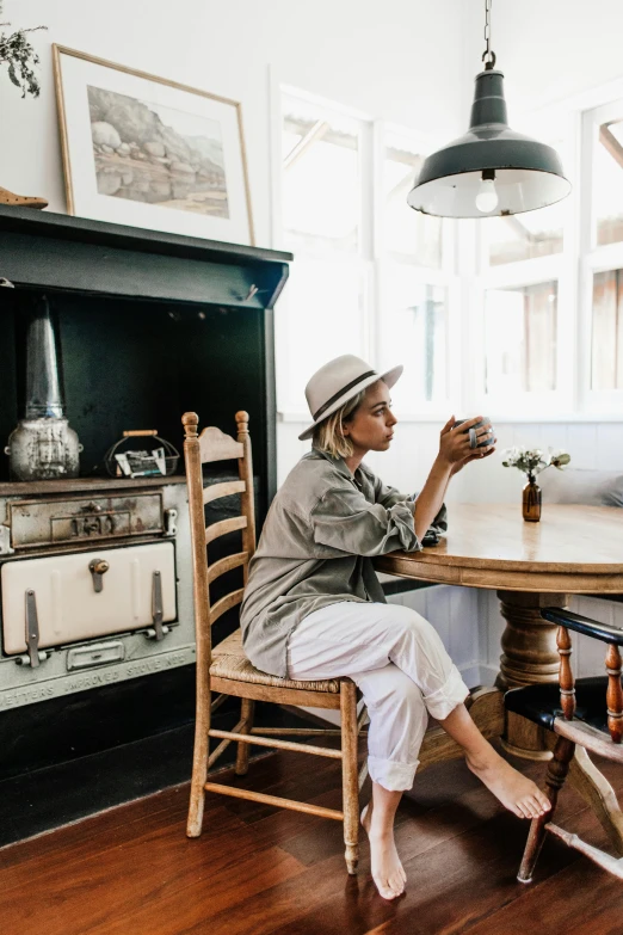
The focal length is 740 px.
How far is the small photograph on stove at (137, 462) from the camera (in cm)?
276.2
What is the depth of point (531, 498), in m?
2.457
